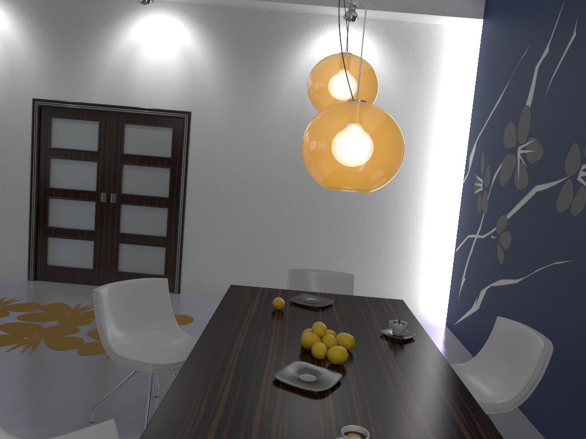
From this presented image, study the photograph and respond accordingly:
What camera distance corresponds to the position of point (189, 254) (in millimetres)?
5763

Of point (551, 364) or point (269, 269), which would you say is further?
point (269, 269)

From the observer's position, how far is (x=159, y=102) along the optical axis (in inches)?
220

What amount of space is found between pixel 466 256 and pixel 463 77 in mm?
1965

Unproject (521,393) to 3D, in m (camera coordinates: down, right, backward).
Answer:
(0.88, 1.15, -2.56)

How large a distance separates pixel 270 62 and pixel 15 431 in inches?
164

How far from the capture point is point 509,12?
14.6 feet

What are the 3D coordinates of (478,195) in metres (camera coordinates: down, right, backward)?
(-0.23, 1.76, -4.83)

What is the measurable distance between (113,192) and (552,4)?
4583 millimetres

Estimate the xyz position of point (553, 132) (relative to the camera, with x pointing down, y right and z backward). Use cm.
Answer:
(-59, 178, -346)

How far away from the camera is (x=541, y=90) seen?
3.70 m

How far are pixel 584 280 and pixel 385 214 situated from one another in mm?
2833

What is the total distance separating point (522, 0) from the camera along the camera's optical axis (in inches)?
165

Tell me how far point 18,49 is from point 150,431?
5402 millimetres

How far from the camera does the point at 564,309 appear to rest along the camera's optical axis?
313 centimetres

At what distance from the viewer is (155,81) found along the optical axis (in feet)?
18.2

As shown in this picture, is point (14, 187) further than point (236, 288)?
Yes

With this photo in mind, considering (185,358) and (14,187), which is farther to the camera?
(14,187)

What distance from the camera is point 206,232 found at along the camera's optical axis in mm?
5732

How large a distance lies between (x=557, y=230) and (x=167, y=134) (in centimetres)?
403

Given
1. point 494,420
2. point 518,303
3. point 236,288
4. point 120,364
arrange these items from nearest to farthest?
point 120,364
point 236,288
point 494,420
point 518,303

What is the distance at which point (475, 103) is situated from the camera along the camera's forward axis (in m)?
5.15

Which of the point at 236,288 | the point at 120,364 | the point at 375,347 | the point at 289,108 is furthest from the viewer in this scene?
the point at 289,108
